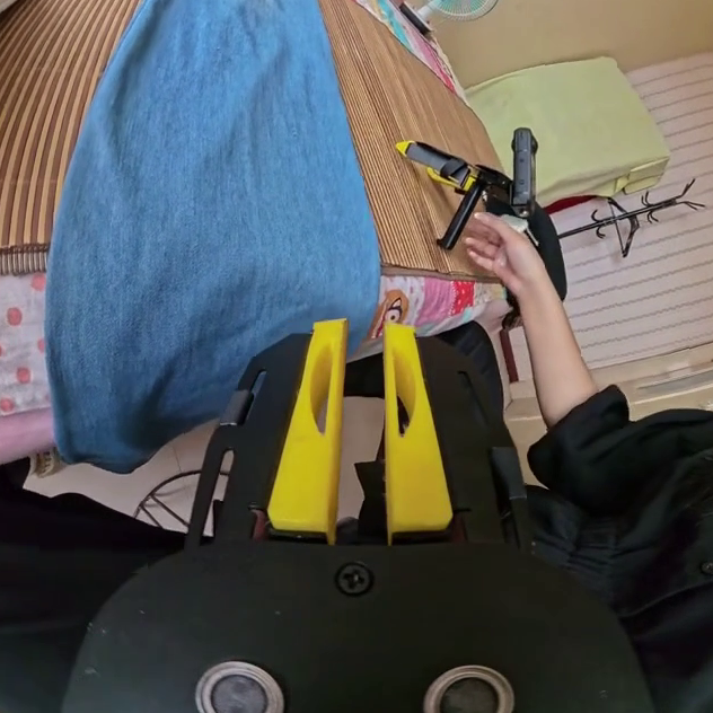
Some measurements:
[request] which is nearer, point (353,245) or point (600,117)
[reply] The closer one is point (353,245).
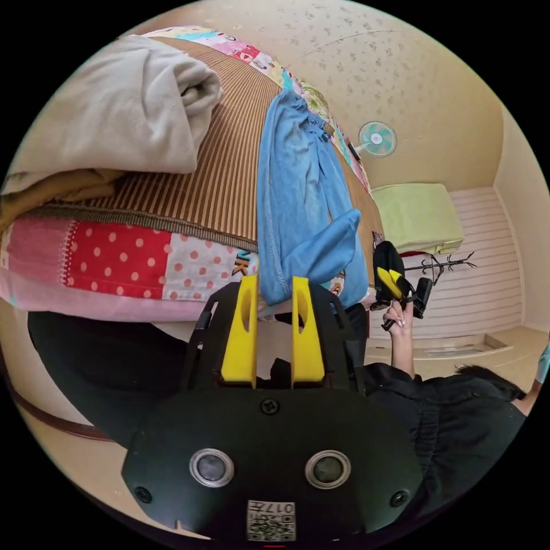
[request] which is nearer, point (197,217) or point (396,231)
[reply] The closer one is point (197,217).
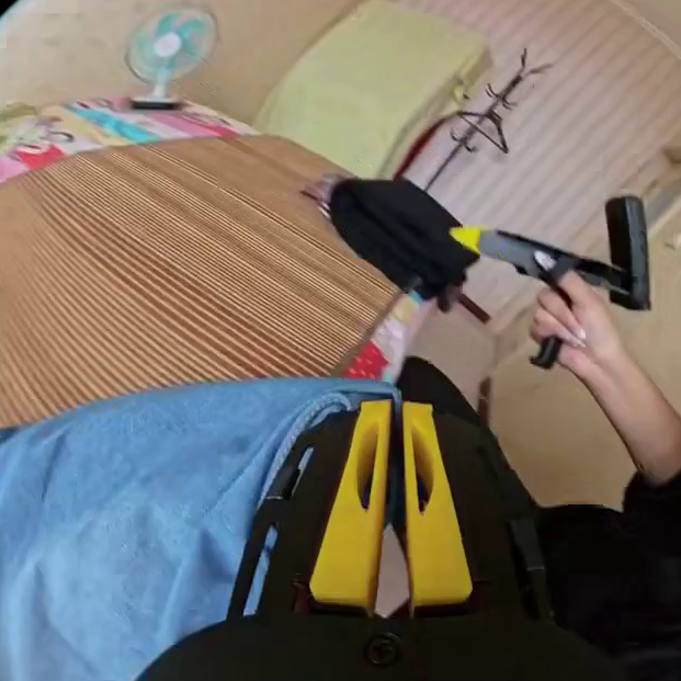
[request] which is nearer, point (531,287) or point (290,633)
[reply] The closer one is point (290,633).
